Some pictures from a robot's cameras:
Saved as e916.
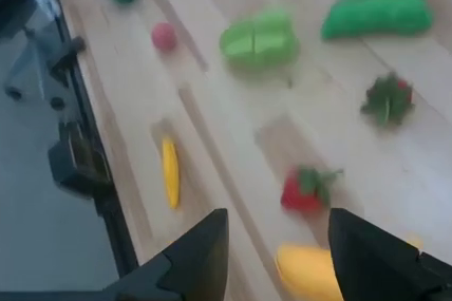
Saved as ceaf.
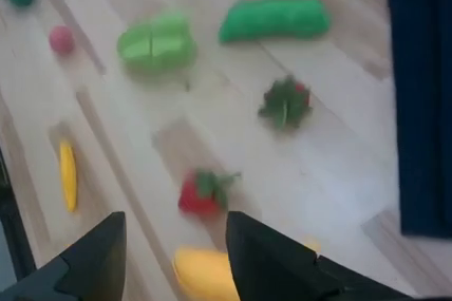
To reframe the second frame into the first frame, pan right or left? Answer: left
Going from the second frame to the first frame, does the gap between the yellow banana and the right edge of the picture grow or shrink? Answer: shrink
